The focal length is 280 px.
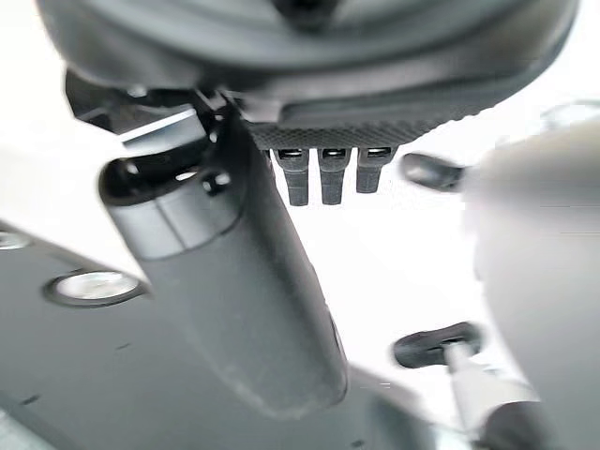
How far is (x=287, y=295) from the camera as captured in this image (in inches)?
3.31

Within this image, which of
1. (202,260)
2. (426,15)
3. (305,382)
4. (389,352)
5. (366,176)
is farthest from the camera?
(389,352)

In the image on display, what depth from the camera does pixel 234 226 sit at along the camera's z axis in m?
0.067

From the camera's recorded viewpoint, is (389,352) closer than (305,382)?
No

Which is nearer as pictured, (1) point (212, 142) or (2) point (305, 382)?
(1) point (212, 142)

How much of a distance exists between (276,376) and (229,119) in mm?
78

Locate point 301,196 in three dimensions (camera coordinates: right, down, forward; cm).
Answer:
(0.2, -2.3, 17.9)

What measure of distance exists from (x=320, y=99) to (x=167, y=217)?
1.57 inches

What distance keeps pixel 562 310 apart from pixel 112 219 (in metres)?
0.183

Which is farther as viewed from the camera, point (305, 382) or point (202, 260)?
point (305, 382)

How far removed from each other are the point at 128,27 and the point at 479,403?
50.2cm

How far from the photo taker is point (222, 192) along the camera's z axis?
63mm

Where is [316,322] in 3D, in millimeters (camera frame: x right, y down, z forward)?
(6, 31, 97)

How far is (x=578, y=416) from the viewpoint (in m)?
0.122

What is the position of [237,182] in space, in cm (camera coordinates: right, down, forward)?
(-1.4, -1.2, 6.6)

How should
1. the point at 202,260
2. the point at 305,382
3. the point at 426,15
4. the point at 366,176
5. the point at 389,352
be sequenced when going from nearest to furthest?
the point at 426,15 < the point at 202,260 < the point at 305,382 < the point at 366,176 < the point at 389,352

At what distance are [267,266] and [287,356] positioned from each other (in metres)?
0.035

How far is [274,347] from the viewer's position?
3.44 inches

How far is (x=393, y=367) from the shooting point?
617mm

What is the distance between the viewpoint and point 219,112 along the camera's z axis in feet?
0.207

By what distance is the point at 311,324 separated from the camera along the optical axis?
0.095 m

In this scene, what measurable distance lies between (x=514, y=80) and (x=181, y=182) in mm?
68

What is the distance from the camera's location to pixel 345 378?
0.116 metres
